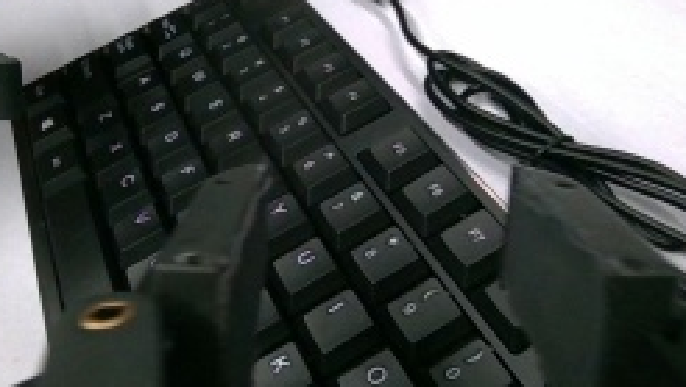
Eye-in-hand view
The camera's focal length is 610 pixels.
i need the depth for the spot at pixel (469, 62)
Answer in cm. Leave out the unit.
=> 22.6
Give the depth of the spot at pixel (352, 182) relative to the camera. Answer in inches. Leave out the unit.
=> 7.1
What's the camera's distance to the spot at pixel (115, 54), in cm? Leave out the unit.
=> 24.7
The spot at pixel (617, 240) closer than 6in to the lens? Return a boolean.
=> true
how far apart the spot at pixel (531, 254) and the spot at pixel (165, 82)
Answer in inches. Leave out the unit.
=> 7.0
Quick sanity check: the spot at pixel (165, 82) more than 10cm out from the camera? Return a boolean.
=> true
